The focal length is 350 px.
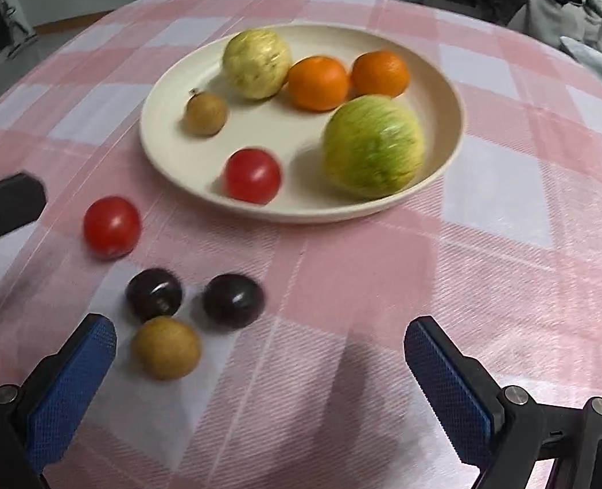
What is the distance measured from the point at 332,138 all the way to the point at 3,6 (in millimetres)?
2380

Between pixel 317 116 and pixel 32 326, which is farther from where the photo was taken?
pixel 317 116

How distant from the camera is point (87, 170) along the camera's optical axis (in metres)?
0.175

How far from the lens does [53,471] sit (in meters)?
0.090

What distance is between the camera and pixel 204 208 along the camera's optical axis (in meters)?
0.160

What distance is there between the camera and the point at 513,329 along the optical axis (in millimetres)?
126

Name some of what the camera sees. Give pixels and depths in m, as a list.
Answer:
- table (530,262): 0.143 m
- brown fruit (166,348): 0.108 m
- plate (441,82): 0.186 m

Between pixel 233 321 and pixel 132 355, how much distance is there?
4.5 centimetres

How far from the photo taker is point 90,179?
0.563 ft

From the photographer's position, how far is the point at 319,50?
0.229 metres

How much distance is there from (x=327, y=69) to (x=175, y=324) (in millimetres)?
153

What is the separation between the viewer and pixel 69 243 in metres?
0.148

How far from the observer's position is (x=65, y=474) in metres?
0.091

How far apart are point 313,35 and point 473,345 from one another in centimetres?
22.8

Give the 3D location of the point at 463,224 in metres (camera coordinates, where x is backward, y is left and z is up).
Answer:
(-0.155, -0.078, 0.008)

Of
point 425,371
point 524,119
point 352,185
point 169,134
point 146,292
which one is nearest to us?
point 425,371

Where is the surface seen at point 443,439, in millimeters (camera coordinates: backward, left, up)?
(-105, -53, -70)

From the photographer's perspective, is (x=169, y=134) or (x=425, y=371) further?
(x=169, y=134)
